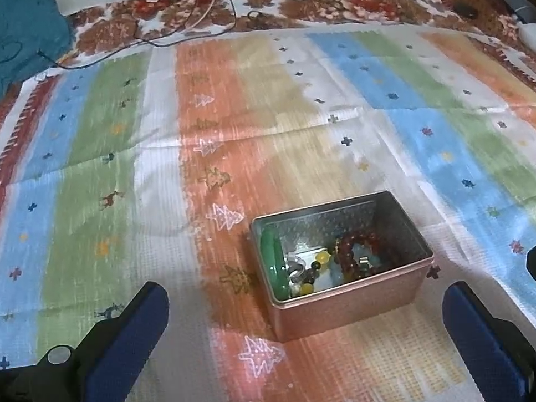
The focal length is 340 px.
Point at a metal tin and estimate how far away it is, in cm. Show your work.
Pixel: (303, 229)
Opposite edges: (331, 202), (359, 320)
Apparent size = √((359 - 331)² + (320 - 202)²) = 121 px
True size ≈ 11.2 cm
Distance = focal length · true size / apparent size = 340 · 11.2 / 121 = 31.5 cm
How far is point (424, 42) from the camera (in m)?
0.824
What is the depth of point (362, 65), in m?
0.674
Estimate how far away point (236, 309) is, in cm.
29.1
